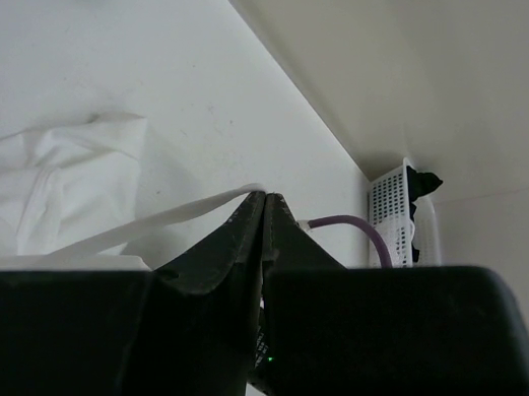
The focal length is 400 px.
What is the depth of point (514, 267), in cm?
88.6
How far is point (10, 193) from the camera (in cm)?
30.0
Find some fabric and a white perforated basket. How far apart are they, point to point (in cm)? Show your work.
Fabric: at (42, 190), depth ≈ 32.0 cm
White perforated basket: at (389, 213), depth ≈ 85.8 cm
Offset across the image ≈ 44.6 cm
Depth offset = 85.8 - 32.0 = 53.8 cm
Straight-line distance = √(offset across the image² + depth offset²) = √(44.6² + 53.8²) = 69.9 cm
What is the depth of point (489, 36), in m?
0.64
